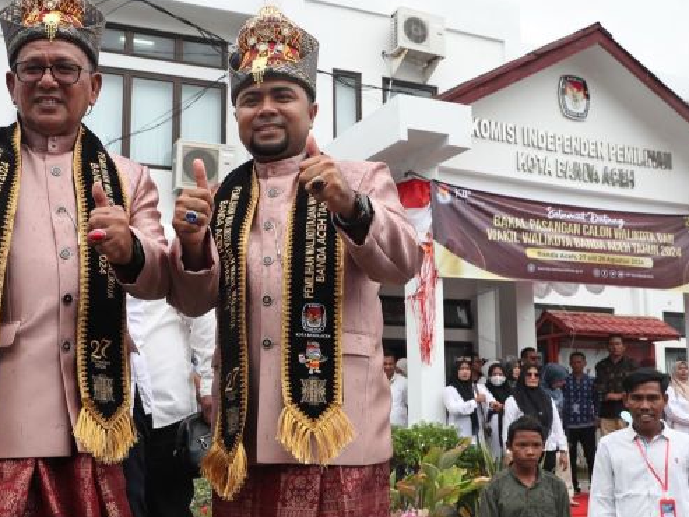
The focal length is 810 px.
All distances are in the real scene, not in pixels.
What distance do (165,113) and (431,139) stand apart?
13.6 feet

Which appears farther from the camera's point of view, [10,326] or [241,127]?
[241,127]

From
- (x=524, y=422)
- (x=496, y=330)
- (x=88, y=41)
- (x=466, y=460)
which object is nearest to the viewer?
(x=88, y=41)

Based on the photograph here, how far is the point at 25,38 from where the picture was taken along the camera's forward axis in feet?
7.52

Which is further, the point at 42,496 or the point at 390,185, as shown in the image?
the point at 390,185

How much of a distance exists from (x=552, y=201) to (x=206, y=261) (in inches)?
351

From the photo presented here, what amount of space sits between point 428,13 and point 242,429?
37.0 feet

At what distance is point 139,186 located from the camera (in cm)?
248

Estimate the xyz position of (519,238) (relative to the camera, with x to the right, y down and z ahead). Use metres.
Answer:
(2.04, -0.23, 9.74)

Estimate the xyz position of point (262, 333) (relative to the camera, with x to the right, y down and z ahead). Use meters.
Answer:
(-0.24, 0.22, 2.34)

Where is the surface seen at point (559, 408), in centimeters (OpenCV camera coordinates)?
(259, 182, 996)

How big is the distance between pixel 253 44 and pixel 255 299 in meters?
0.81

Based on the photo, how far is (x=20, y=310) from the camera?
2120mm

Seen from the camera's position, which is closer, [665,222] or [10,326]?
[10,326]

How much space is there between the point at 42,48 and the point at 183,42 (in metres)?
9.57

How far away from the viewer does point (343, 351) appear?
2.31 metres

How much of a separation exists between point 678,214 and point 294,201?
10.1 meters

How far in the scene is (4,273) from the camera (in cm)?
210

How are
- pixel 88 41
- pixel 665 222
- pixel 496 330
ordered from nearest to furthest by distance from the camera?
pixel 88 41 → pixel 665 222 → pixel 496 330

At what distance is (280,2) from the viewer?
1152 cm

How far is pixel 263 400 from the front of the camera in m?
2.28

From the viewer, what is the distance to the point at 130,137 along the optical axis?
11.0 m

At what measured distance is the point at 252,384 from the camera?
7.58 ft
